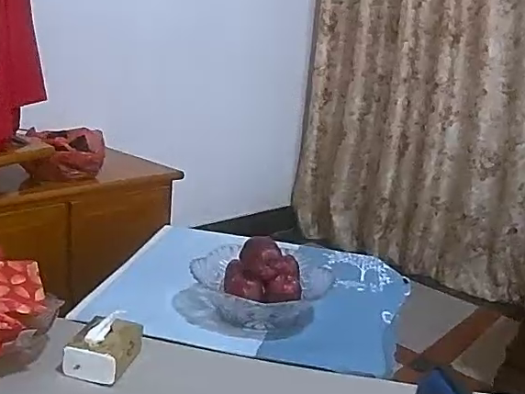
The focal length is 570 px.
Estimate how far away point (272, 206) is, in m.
2.959
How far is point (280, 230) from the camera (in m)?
2.992
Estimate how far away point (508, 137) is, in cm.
216.6
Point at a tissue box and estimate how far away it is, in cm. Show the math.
Location: (99, 347)
Opposite edges: (92, 383), (112, 316)
Span in pixels = √((112 - 92)² + (383 - 316)²) = 70 px
Actual span ≈ 10.9 cm
Distance from the camera = focal length · actual span / span in pixels = 570 · 10.9 / 70 = 88.8 cm
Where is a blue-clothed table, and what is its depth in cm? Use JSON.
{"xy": [353, 340], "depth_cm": 99.1}
